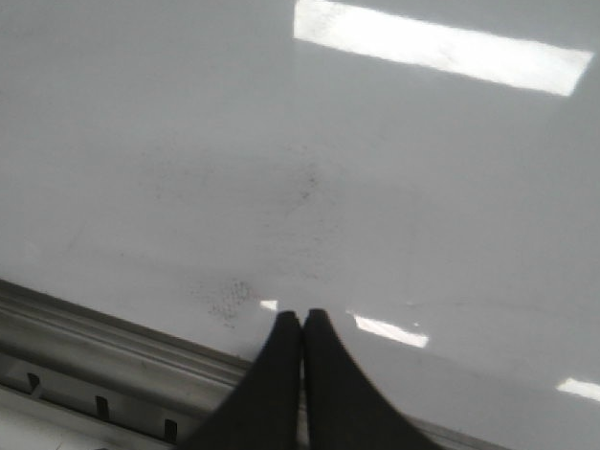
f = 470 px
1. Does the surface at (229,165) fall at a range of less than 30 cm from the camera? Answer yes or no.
yes
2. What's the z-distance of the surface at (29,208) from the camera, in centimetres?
16.4 cm
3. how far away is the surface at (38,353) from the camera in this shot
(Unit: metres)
0.152 m
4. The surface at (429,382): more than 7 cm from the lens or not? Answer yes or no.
yes
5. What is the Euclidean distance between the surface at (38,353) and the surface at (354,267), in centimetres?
10.5 cm
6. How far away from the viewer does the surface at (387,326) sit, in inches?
6.1 in
